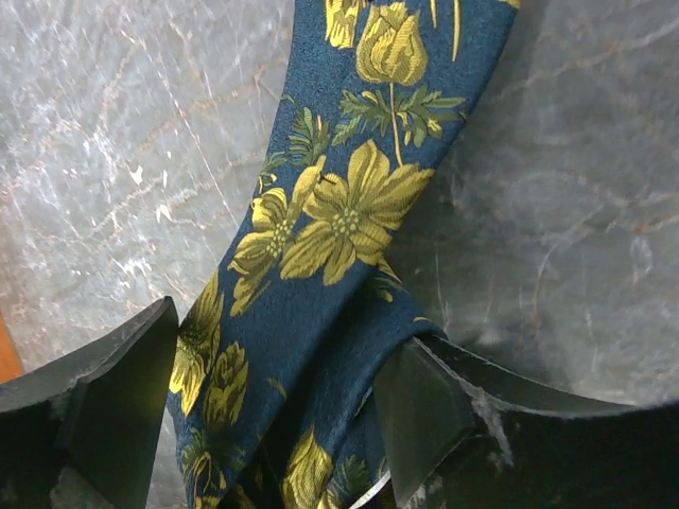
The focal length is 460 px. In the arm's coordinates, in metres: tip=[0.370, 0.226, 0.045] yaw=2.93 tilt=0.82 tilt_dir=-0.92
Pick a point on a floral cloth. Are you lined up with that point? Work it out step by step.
Floral cloth: pixel (303, 315)
Spot straight below the gripper: (269, 307)
Gap right in the image ≈ 0.022 m
Gap up in the image ≈ 0.009 m
Image right, in the arm's axes = (cos(yaw), sin(yaw)) = (cos(2.93), sin(2.93)) = (-0.978, 0.210)
Image up, in the arm's axes = (-sin(yaw), cos(yaw)) = (-0.210, -0.978)
Move = gap right × image right + gap up × image up = 0.022 × (-0.978, 0.210) + 0.009 × (-0.210, -0.978) = (-0.023, -0.004) m
Goal = tip + move = (0.370, 0.226) + (-0.023, -0.004) = (0.347, 0.222) m
Length of the move = √((-0.023)² + (-0.004)²) = 0.023 m
Lined up (within 0.02 m)? 0.023 ≥ 0.02, so no
